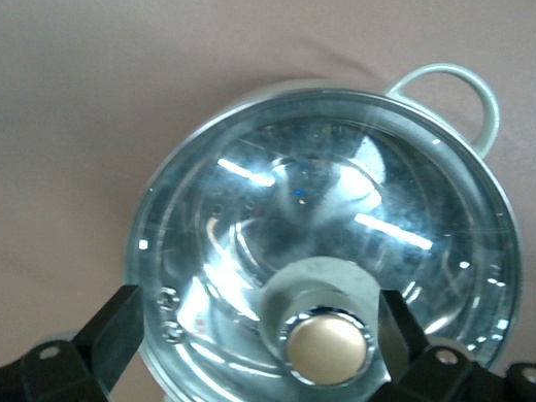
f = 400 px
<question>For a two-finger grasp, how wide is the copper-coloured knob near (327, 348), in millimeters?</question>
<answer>37 mm.</answer>
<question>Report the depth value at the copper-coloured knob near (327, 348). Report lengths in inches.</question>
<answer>7.3 in.</answer>
